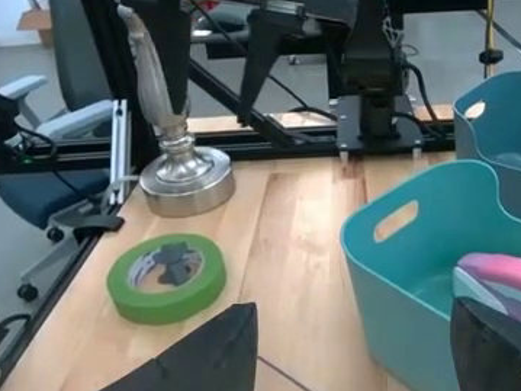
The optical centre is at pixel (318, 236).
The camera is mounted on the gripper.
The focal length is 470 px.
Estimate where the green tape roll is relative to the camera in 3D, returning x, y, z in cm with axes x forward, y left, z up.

(44.9, 15.4, -6.7)

